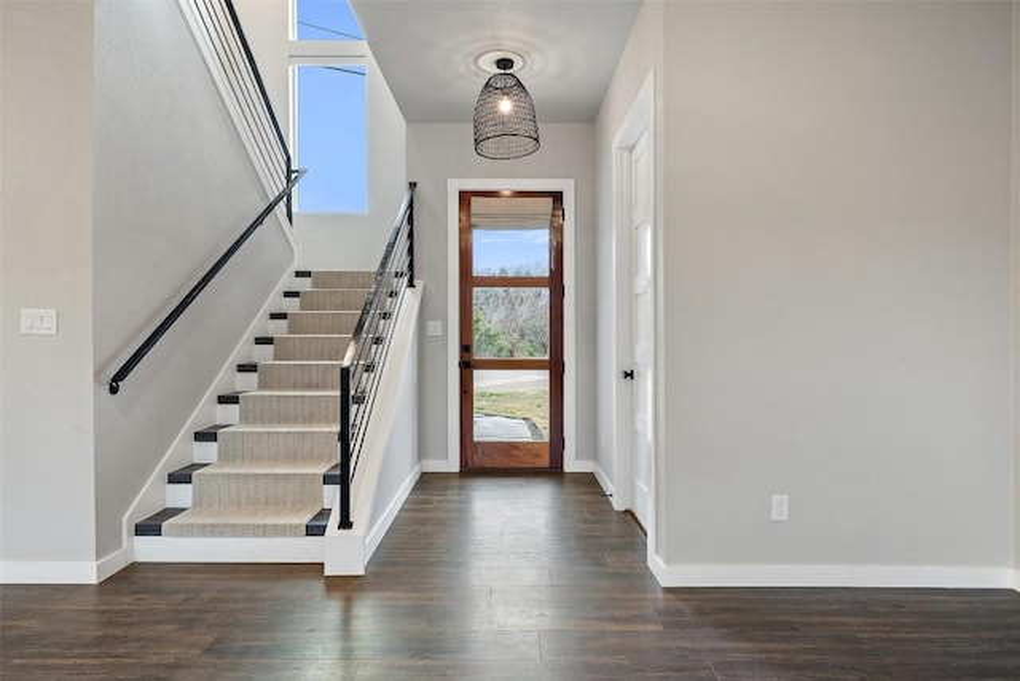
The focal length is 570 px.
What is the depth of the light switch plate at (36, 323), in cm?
259.8
